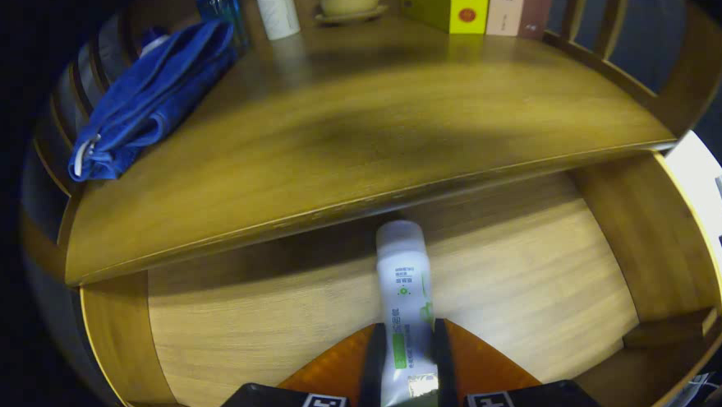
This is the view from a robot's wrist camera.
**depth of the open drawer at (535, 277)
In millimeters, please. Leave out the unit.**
164

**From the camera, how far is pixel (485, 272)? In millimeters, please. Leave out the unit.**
174

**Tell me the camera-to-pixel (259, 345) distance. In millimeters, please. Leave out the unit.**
166

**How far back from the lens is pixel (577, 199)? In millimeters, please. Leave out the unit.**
191

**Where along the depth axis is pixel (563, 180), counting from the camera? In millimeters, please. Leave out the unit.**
204

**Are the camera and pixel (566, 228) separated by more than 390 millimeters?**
no

